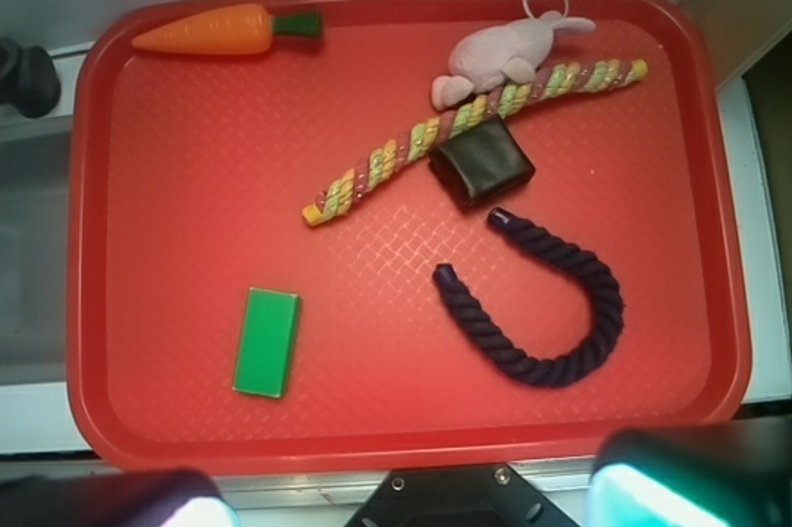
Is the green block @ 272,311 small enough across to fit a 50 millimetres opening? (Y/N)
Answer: Y
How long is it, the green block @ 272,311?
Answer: Approximately 59 millimetres
